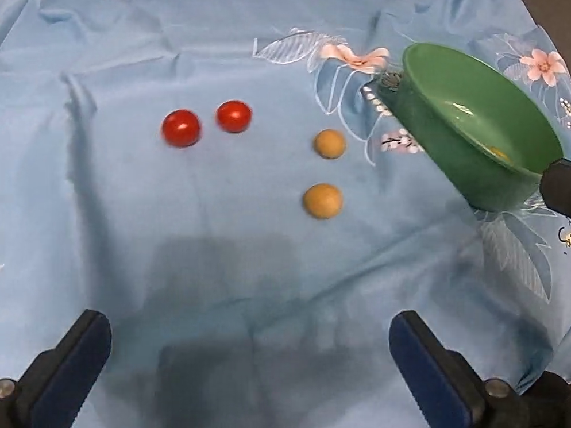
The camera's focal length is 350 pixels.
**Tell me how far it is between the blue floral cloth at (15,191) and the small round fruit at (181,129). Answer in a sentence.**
The segment joining the blue floral cloth at (15,191) and the small round fruit at (181,129) has a length of 144mm.

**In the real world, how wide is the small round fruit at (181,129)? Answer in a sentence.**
Edge to edge, the small round fruit at (181,129) spans 32mm.

